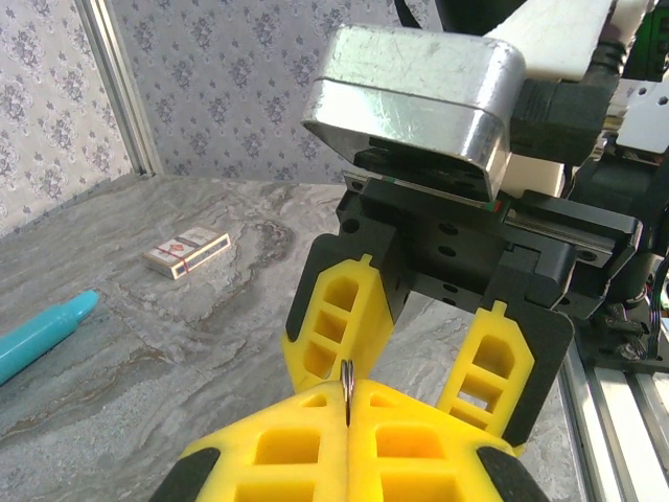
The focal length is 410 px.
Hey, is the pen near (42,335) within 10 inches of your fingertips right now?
No
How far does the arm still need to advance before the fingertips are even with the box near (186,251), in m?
0.372 meters.
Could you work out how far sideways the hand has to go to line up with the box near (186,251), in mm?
189 millimeters left to line up with the box near (186,251).
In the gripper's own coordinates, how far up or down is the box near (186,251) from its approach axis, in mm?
The TCP, moving up or down in the gripper's own frame to center on the box near (186,251), needs to go 140 millimeters down.
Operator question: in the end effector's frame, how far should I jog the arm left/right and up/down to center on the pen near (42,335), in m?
The in-plane displacement from the gripper axis to the pen near (42,335) amounts to 0.278 meters left and 0.159 meters down.
